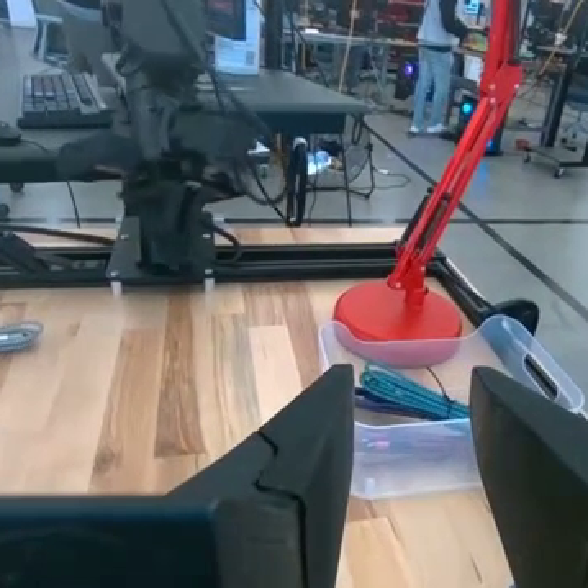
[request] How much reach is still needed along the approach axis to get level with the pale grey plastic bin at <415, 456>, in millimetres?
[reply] around 221 mm
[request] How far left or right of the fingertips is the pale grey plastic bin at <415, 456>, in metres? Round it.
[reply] right 0.03 m
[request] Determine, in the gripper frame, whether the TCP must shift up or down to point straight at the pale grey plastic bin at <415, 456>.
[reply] down
